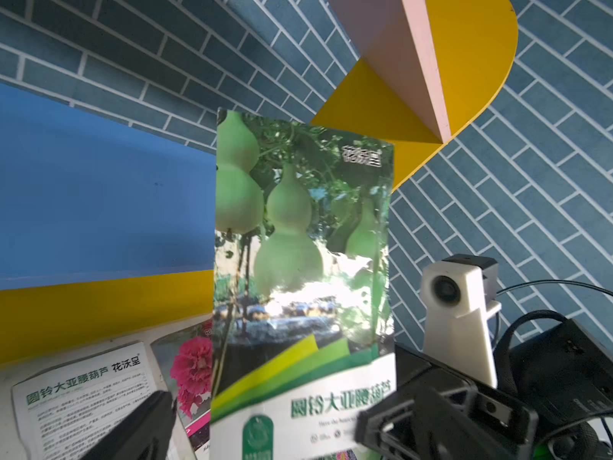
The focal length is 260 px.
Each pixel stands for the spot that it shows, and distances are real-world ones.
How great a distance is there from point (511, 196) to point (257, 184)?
2.263 feet

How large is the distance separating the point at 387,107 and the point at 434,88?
0.593 ft

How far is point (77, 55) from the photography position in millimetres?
373

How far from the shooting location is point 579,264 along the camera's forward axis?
55.6 cm

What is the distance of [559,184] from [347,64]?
0.547 m

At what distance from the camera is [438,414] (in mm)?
79

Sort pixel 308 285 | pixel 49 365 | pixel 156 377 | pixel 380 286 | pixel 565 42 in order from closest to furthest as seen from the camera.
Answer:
pixel 308 285, pixel 380 286, pixel 49 365, pixel 156 377, pixel 565 42

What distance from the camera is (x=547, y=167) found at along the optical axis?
1.906 feet

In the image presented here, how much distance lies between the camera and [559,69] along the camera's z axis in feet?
1.890

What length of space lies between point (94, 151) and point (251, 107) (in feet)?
1.430

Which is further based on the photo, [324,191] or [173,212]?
[173,212]

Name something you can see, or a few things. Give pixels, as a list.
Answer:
- seed bag (303, 258)

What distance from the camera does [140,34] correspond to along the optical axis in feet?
1.325

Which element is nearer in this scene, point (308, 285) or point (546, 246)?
point (308, 285)

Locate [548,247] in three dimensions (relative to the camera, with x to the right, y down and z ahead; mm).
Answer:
(512, 36, 579)

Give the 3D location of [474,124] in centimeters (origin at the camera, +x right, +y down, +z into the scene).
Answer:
(39.2, -23.0, 64.6)

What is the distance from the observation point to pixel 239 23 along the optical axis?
48.2cm

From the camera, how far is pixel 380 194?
14.6 cm
